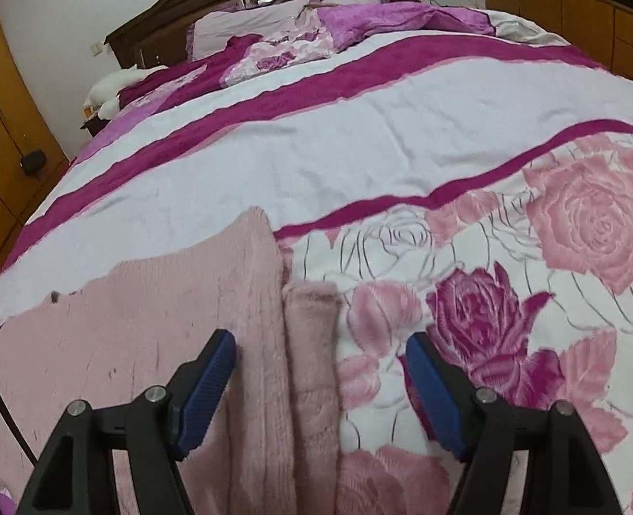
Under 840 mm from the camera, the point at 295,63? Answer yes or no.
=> Yes.
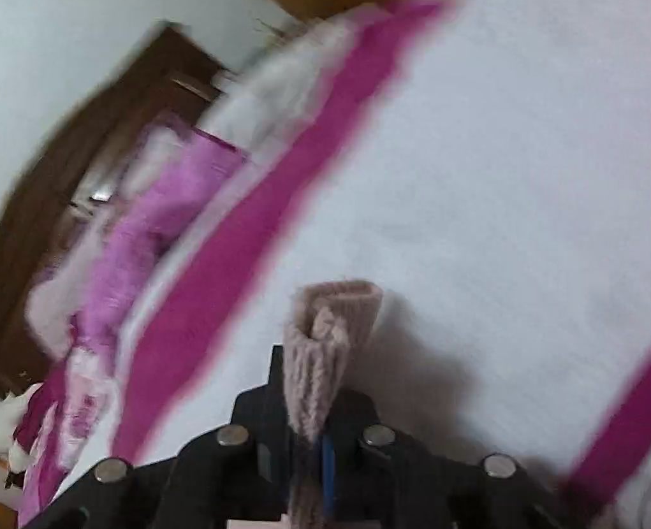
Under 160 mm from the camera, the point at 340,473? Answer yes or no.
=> Yes.
